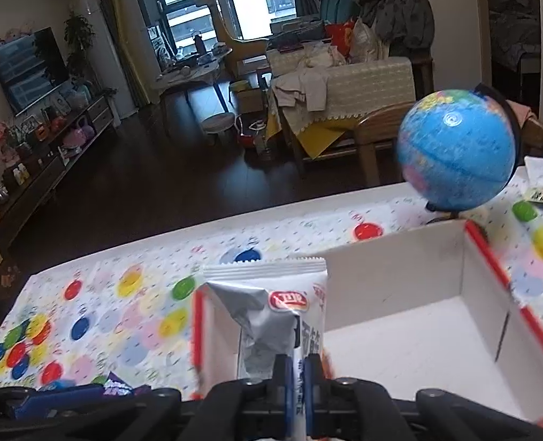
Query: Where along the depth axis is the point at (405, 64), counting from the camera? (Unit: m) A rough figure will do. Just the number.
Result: 1.81
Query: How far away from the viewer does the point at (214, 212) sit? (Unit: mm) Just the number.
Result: 2226
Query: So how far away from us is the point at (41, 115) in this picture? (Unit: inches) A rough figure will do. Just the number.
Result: 134
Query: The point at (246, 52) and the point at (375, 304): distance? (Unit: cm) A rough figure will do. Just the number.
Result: 448
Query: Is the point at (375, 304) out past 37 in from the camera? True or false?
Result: False
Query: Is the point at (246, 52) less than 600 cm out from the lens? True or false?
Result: True
